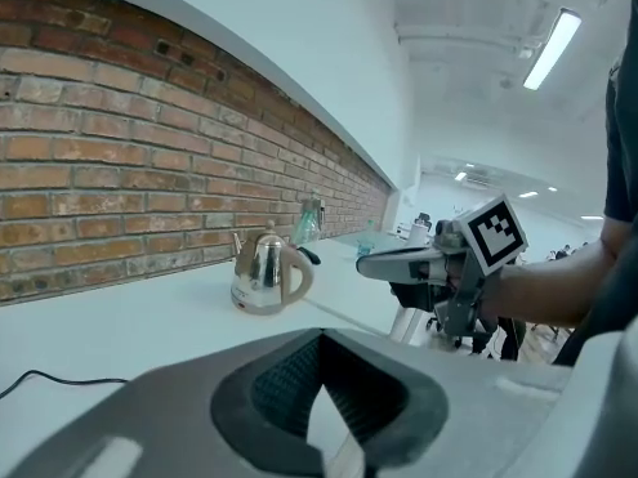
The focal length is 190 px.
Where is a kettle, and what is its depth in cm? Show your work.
Pixel: (261, 289)
Endpoints: (240, 249), (289, 301)
Size in pixels = √((289 − 240)² + (301 − 249)²) = 71 px
Actual size ≈ 18.2 cm
Distance from the camera = focal length × actual size / size in pixels = 190 × 18.2 / 71 = 48.7 cm
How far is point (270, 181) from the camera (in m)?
0.81
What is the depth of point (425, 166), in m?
5.81
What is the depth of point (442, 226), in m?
0.23
